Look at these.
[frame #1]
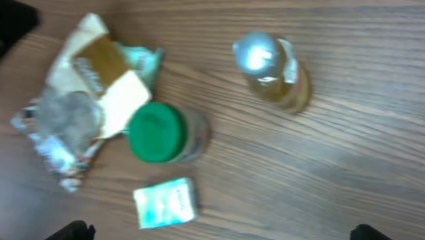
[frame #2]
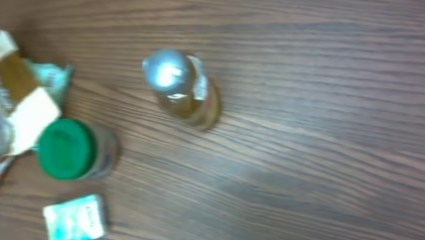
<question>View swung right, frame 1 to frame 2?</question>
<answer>yes</answer>
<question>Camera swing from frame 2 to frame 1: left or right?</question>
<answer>left</answer>
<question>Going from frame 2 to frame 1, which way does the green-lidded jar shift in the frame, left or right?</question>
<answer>right</answer>
